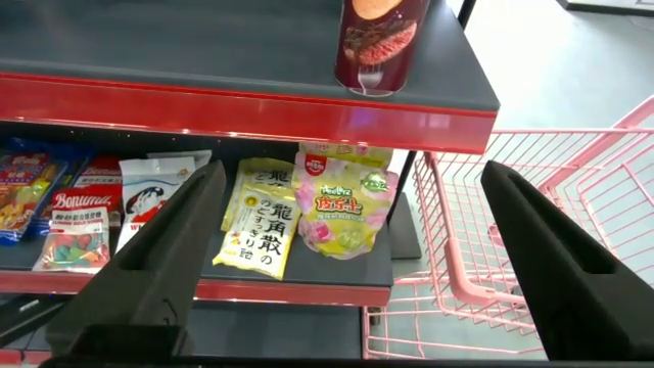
Looking at the surface at 390,324 and the surface at 458,278, the one further back is the surface at 390,324.
The distance between the lens and the surface at 535,287 is 9.2 cm.
Comparing how far the surface at 590,44 and the surface at 80,190 are from the camera, the nearer is the surface at 80,190.
In terms of distance to the camera, between the surface at 631,335 and the surface at 140,211 the larger belongs to the surface at 140,211.
